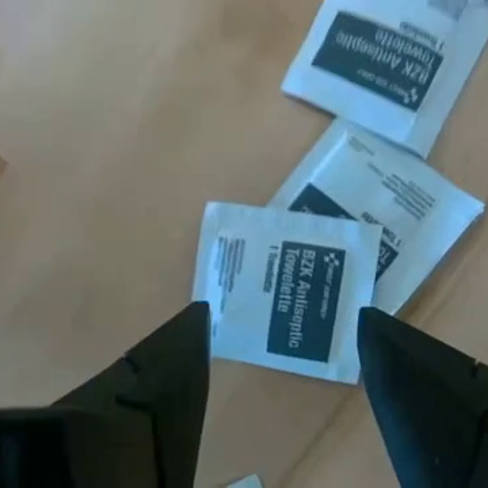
### For the dark label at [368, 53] to end up at the square white antiseptic towelette packet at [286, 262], does it shift right or left?
left

### To decrease the distance from the dark label, which vertical direction in the image should the gripper take?
up

### If the gripper travels 4 in the way it's pointing, do its fingertips pass the point level with the dark label? (Y/N)
Y

### In image coordinates, must the dark label move up or down to reach the square white antiseptic towelette packet?
down

